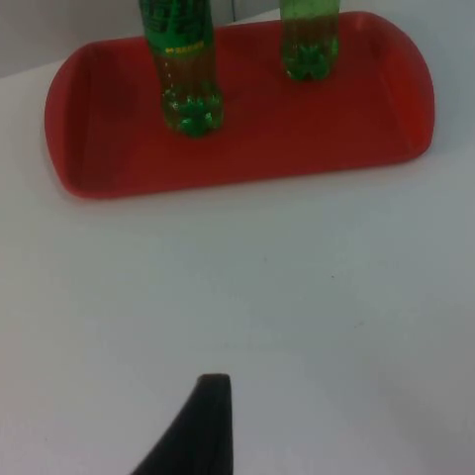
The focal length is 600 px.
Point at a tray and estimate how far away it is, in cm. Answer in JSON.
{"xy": [253, 143], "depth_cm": 60.2}
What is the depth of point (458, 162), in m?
0.571
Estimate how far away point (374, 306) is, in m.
0.475
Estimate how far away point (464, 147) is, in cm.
58.4
